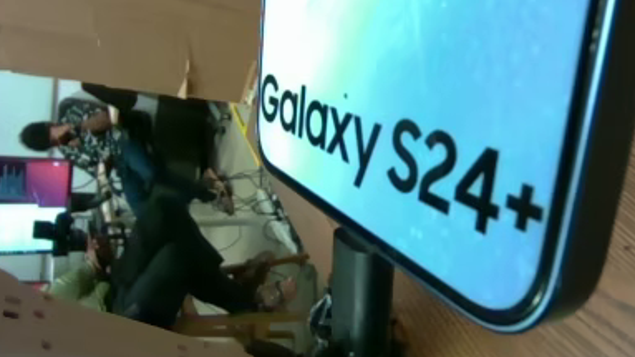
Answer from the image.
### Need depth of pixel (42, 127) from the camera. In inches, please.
Roughly 113.8 in.

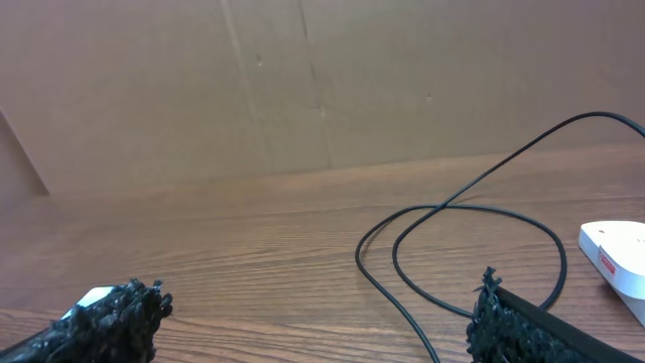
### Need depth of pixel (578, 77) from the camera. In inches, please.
Roughly 19.6 in.

